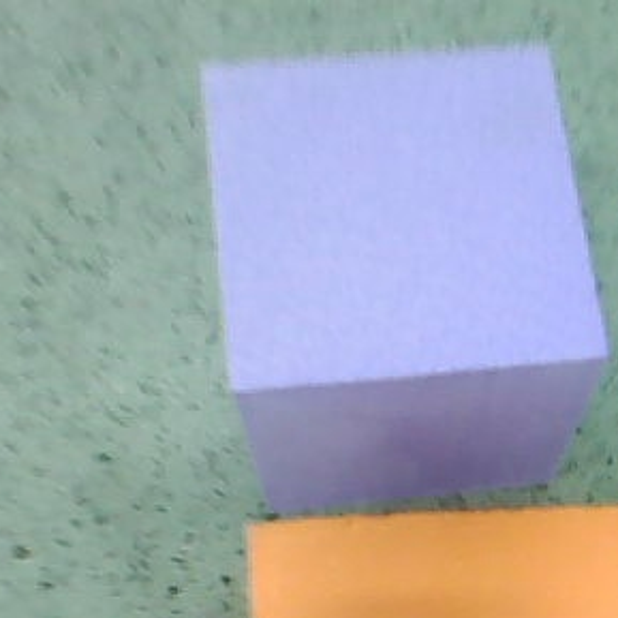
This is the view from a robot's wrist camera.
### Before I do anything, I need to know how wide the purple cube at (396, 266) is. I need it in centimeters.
It's about 6.0 cm across.

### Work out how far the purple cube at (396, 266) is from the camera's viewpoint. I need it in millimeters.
Roughly 170 mm.

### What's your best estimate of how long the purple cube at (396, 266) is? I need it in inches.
It comes to about 3.3 in.

